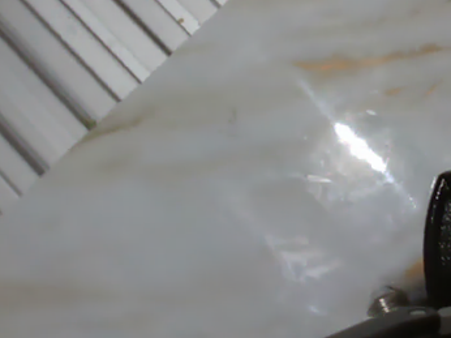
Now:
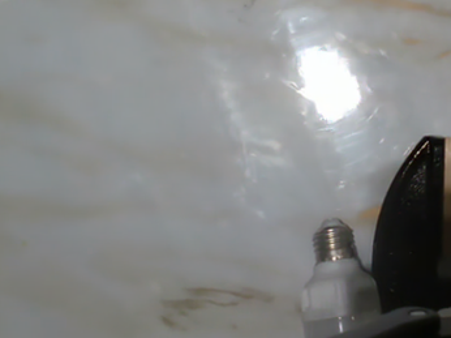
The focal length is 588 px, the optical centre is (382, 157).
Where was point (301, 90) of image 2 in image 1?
[309, 177]
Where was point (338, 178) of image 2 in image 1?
[374, 246]
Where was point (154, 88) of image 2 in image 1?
[174, 228]
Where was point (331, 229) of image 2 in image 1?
[382, 298]
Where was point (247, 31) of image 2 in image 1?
[239, 143]
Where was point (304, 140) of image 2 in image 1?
[328, 222]
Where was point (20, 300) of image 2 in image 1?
out of view
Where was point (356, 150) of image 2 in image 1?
[381, 213]
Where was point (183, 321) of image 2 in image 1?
out of view
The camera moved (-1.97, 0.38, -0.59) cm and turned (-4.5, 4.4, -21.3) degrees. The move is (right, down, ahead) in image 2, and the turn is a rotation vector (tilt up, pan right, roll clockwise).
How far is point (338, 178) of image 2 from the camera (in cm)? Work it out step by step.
Same point in image 1: (374, 246)
Lens distortion: small
With the camera's turn undone = (374, 246) rotated by (4.5, -4.4, 21.3) degrees = (307, 183)
Parallax in x = 307 − 338 = -31 px
Pixels from centre = 307 − 382 = -75 px
Depth = (focal length × move right − pixels from centre × move ahead) / parallax = (588 × (-1.97) − (-75) × (-0.59)) / (-31) = (-1158.36 − 44.25) / (-31) = -1202.61 / (-31) = 38.8 cm
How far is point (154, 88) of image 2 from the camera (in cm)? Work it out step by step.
Same point in image 1: (174, 228)
Lens distortion: small
With the camera's turn undone = (174, 228) rotated by (4.5, -4.4, 21.3) degrees = (119, 93)
Parallax in x = 119 − 154 = -35 px
Pixels from centre = 119 − 382 = -263 px
Depth = (focal length × move right − pixels from centre × move ahead) / parallax = (588 × (-1.97) − (-263) × (-0.59)) / (-35) = (-1158.36 − 155.17) / (-35) = -1313.53 / (-35) = 37.5 cm
